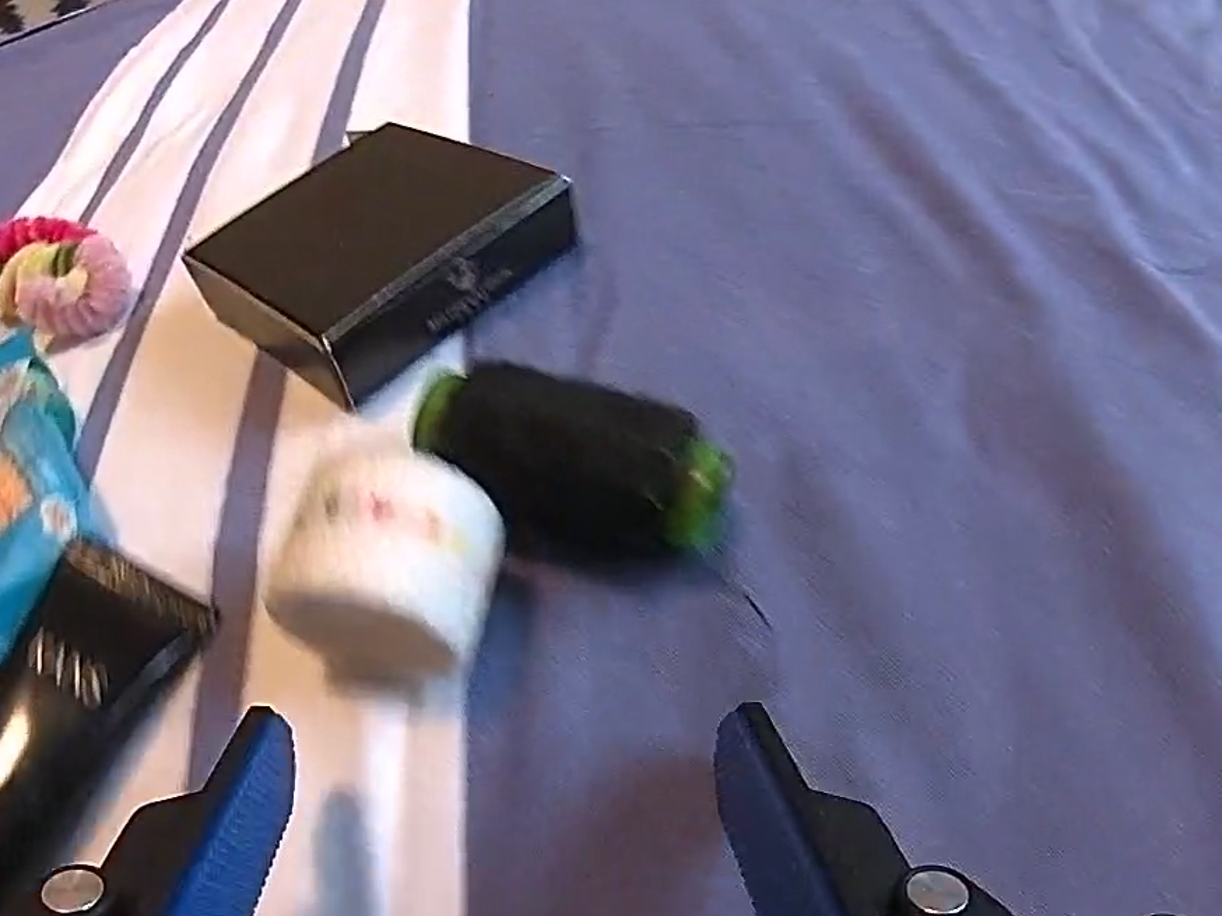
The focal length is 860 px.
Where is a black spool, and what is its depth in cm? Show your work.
Location: (568, 459)
Edge pixels: (411, 433), (725, 510)
Size in the image = √((725 - 411)² + (510 - 433)²) = 323 px
Actual size ≈ 5.6 cm
Depth = focal length × actual size / size in the image = 860 × 5.6 / 323 = 14.9 cm
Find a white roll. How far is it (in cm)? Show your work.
Location: (389, 558)
Edge pixels: (286, 517), (485, 615)
Size in the image = √((485 - 286)² + (615 - 517)²) = 222 px
Actual size ≈ 3.5 cm
Depth = focal length × actual size / size in the image = 860 × 3.5 / 222 = 13.6 cm
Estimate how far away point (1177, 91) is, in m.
0.231
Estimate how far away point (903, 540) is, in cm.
13.9
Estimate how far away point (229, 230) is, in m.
0.206
